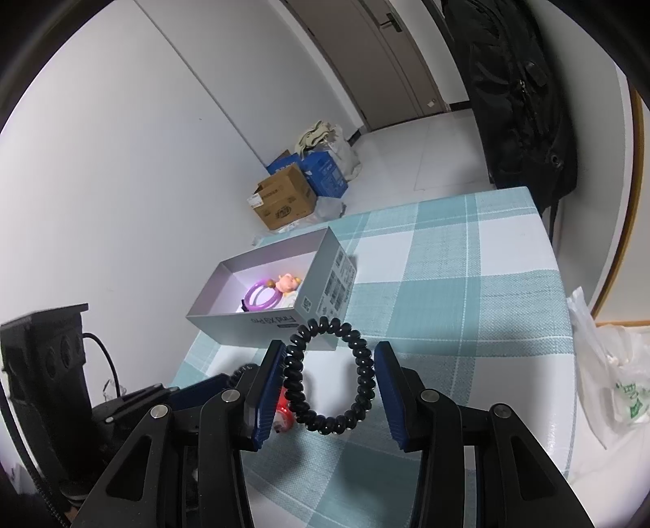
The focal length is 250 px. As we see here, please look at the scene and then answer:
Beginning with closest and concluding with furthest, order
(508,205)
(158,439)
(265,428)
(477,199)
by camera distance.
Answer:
(158,439), (265,428), (508,205), (477,199)

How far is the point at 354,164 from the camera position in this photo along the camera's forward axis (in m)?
1.542

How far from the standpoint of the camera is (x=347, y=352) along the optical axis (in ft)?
0.665

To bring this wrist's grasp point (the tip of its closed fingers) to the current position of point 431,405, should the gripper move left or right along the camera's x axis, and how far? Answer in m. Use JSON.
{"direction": "right", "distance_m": 0.031}

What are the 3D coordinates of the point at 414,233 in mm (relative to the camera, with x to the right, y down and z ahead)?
(91, -54, 261)

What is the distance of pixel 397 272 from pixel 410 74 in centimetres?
232.9

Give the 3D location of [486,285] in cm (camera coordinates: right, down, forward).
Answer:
(12.3, 0.3, 17.1)

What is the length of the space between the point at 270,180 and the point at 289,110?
74.1 centimetres

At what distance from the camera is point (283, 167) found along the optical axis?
125.3 cm

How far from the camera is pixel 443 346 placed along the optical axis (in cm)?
16.1

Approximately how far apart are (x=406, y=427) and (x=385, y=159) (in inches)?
68.46

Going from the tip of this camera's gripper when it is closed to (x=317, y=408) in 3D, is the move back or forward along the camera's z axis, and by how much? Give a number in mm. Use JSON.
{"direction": "forward", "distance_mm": 49}

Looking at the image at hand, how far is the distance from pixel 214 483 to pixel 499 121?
0.455 m

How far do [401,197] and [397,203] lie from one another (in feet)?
0.164

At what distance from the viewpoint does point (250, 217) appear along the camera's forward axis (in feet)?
4.019

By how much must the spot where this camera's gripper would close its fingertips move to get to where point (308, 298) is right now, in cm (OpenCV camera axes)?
(-1.8, -2.4, 6.0)

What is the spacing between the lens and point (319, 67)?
5.610ft

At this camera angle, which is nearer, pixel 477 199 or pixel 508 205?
pixel 508 205

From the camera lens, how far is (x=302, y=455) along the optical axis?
0.504 feet

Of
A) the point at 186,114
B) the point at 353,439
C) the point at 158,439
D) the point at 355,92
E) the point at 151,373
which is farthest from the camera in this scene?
the point at 355,92

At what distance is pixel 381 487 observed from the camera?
11.3 cm

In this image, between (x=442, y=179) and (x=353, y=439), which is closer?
(x=353, y=439)

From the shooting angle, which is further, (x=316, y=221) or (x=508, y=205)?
(x=316, y=221)

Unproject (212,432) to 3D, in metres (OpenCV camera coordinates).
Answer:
(-0.034, 0.043, 0.056)

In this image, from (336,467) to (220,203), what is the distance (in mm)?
1195

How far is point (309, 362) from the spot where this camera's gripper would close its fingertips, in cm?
9.5

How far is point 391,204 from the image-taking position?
111.0 centimetres
